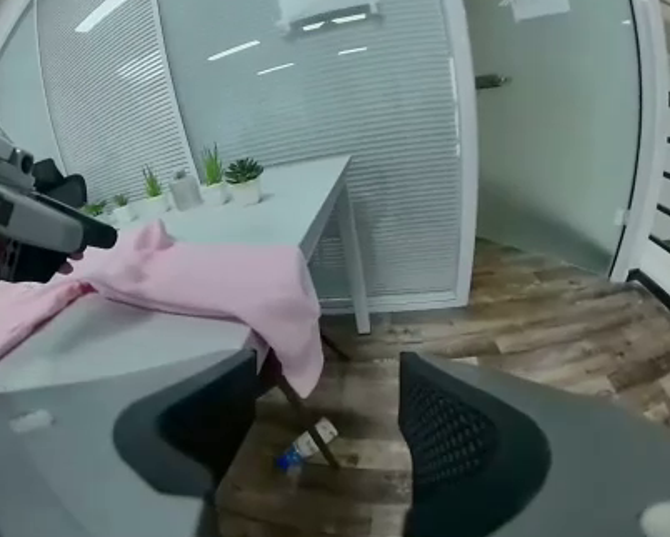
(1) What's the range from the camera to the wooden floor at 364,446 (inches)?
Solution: 29.1 in
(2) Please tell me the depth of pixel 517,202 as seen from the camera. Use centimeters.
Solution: 127.7 cm
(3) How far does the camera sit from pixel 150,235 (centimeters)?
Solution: 31.9 cm
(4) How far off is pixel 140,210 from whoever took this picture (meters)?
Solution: 0.671 m
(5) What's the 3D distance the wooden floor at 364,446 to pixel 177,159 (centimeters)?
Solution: 132.6 cm
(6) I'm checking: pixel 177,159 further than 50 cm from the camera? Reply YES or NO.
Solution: YES
